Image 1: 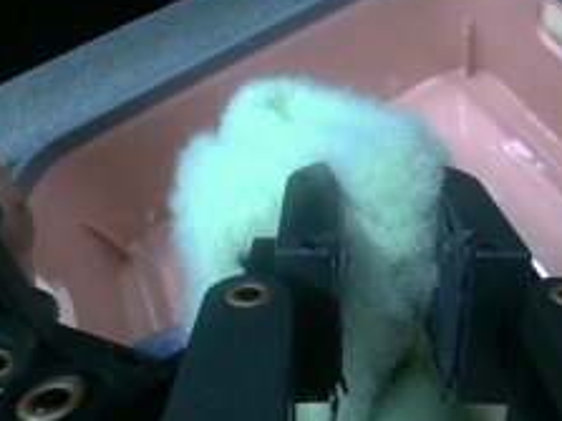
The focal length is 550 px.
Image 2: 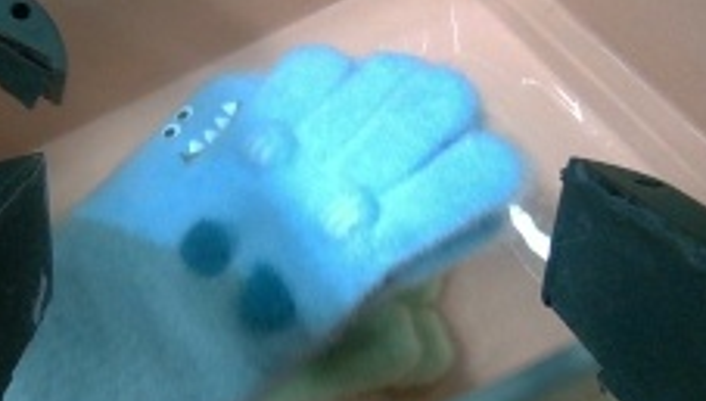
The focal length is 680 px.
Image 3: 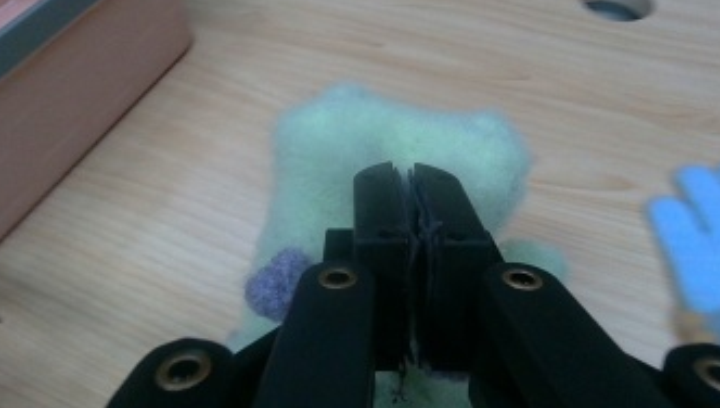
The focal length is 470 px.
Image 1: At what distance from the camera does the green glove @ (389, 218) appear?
Somewhere near 9 centimetres.
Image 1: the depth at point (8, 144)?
Maybe 127 centimetres.
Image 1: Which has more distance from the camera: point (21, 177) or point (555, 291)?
It would be point (21, 177).
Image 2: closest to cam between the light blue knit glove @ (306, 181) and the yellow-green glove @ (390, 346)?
The light blue knit glove is nearer.
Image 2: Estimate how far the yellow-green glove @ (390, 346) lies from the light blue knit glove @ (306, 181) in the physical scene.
Close to 6 centimetres.
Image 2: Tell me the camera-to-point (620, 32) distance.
24 centimetres.
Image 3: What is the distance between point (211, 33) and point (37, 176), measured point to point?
Around 15 centimetres, point to point.
